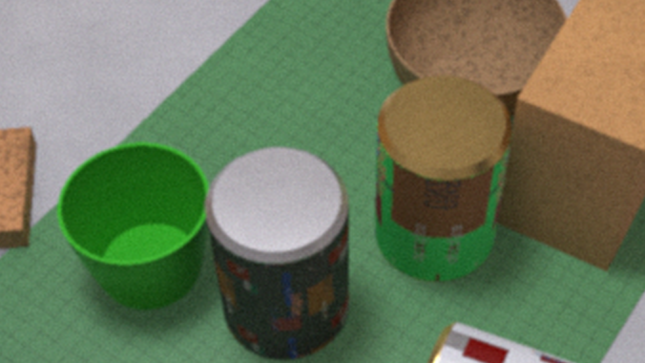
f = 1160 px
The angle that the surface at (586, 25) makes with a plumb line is 90 degrees.
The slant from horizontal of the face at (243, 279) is 90 degrees.
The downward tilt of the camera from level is 53 degrees.
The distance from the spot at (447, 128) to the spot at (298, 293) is 12 centimetres.
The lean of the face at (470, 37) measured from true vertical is 47 degrees.
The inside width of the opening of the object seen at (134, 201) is 8 centimetres.
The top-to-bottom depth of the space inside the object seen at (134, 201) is 6 centimetres.
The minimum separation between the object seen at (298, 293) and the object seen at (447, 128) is 3 centimetres.
